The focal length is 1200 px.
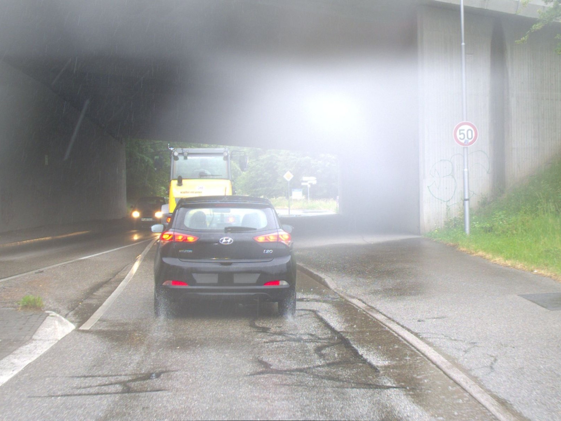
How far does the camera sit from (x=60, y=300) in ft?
53.9

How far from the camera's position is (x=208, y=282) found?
45.0 ft

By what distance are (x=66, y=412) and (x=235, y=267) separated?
557cm

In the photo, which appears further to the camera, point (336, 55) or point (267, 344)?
point (336, 55)

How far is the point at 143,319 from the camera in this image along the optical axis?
14.1 meters

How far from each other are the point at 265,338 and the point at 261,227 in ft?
5.22

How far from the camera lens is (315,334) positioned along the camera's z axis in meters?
12.9

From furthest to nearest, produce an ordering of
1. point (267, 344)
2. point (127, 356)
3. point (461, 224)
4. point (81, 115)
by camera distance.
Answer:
point (81, 115), point (461, 224), point (267, 344), point (127, 356)

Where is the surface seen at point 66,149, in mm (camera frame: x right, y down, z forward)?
(-9500, -2700, 53250)

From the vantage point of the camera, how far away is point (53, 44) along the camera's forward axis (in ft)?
138

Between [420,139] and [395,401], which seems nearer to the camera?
[395,401]

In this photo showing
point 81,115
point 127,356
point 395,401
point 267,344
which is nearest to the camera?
point 395,401

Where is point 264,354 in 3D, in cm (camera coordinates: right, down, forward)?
(-18, 163, 1369)

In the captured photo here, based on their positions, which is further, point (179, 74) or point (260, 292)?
point (179, 74)

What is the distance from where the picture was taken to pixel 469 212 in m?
34.8

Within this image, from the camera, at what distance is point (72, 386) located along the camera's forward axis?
9.60 meters

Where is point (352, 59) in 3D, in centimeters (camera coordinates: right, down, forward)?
(258, -539, 4321)

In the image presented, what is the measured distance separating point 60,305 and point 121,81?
39.7 meters

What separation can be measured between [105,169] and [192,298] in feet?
168

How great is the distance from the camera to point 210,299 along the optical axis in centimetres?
1369

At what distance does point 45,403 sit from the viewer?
8667mm

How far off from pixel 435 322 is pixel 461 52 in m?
22.1

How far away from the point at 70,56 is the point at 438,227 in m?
17.8
